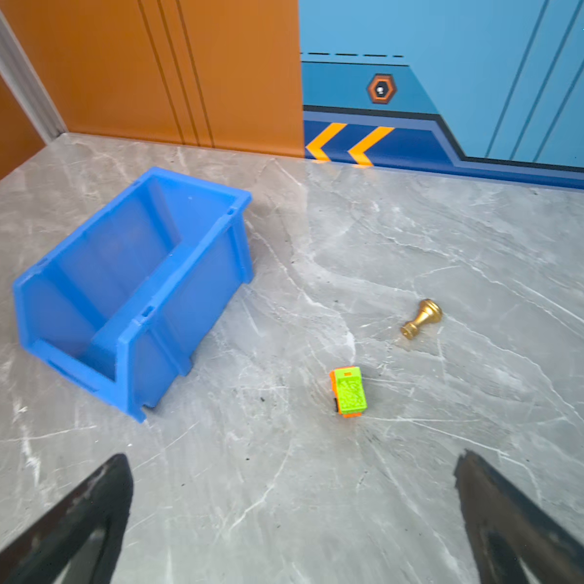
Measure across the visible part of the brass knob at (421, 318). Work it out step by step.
Real size ≈ 4.9 cm
Opposite edges: (405, 336), (436, 304)
Size in pixels = √((436 - 405)² + (336 - 304)²) = 45 px
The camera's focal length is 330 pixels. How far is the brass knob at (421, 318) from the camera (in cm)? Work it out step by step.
Distance from the camera = focal length · real size / size in pixels = 330 · 4.9 / 45 = 35.9 cm
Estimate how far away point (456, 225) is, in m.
0.486
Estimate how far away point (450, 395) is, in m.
0.336
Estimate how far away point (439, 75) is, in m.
0.494
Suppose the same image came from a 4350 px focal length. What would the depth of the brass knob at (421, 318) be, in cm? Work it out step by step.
Distance from the camera = focal length · real size / size in pixels = 4350 · 4.9 / 45 = 473.7 cm
